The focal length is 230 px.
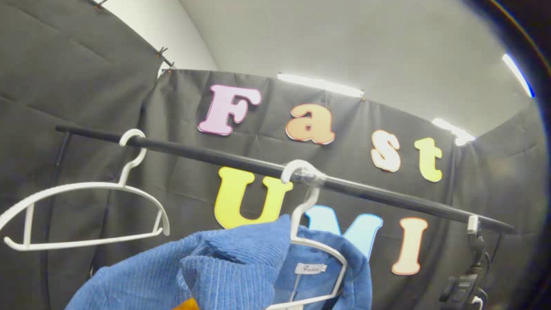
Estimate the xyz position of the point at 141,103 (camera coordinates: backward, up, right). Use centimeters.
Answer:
(-114.4, 38.5, -79.0)

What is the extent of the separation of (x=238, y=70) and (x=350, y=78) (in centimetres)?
166.2

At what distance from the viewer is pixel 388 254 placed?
81.9cm

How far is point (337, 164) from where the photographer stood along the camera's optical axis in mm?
1048

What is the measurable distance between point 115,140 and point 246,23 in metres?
2.58

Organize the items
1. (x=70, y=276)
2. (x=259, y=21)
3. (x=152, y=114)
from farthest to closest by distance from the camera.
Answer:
1. (x=259, y=21)
2. (x=152, y=114)
3. (x=70, y=276)

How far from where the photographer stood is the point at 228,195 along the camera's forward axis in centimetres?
98.8

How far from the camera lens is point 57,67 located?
0.55 m

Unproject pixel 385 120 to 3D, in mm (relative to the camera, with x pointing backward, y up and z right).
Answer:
(-1152, 234, 643)

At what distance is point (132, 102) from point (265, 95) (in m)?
0.78

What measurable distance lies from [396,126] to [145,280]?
52.22 inches

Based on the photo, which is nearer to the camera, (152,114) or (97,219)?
(97,219)

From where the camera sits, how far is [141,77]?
3.732ft

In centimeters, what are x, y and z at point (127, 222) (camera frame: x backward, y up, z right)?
(-86.5, -37.4, -71.8)

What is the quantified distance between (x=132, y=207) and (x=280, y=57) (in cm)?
271.6

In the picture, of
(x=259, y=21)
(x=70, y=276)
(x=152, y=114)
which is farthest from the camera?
(x=259, y=21)

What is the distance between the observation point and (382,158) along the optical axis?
1.04 metres

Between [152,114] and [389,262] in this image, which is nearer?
[389,262]

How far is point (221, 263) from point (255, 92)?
123.2 cm

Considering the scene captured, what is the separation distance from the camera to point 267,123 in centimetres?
116.1

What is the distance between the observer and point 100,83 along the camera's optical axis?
0.84 metres

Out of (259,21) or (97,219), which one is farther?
(259,21)

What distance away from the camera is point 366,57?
232.3cm
